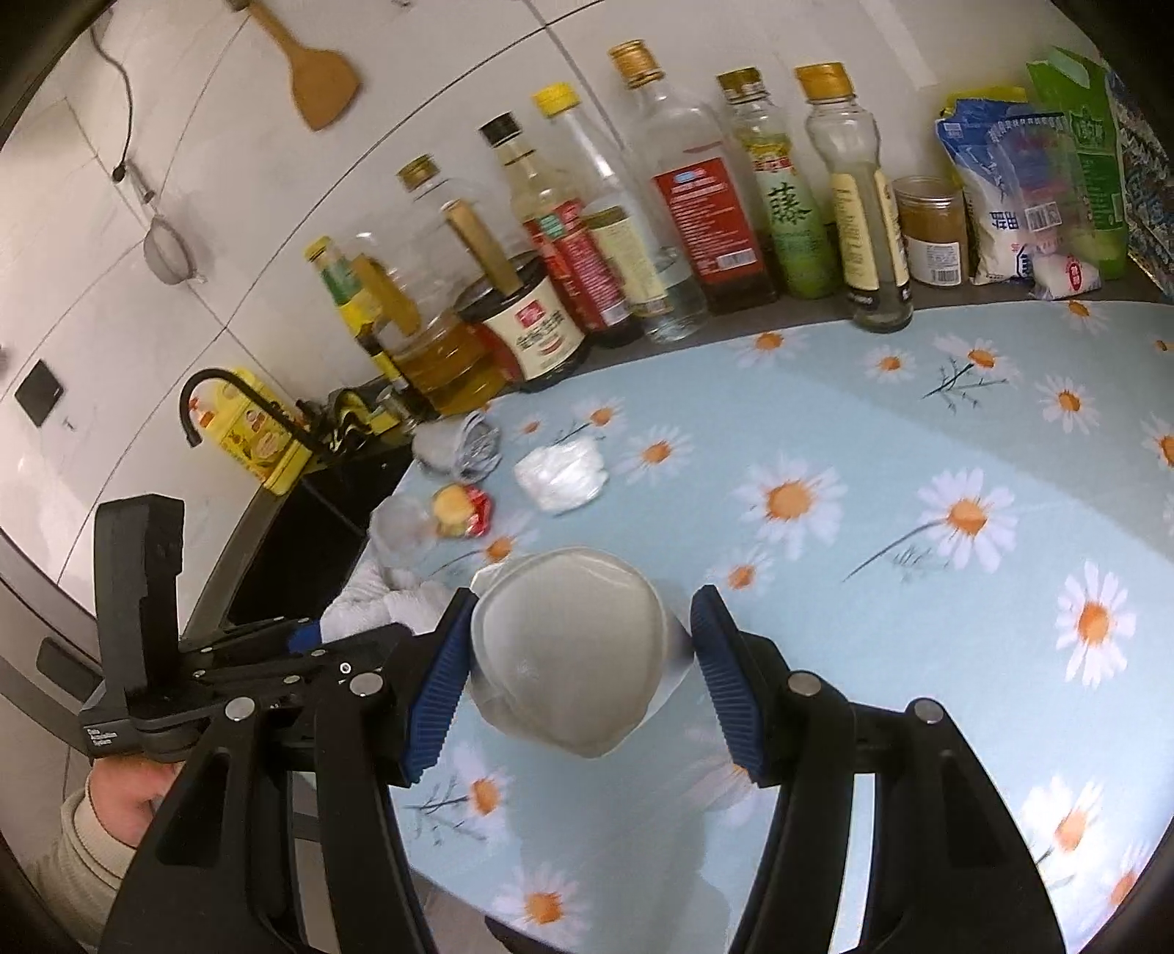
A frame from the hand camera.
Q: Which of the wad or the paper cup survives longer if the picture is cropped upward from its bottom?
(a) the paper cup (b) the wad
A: b
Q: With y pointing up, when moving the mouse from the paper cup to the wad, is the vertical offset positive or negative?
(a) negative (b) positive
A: b
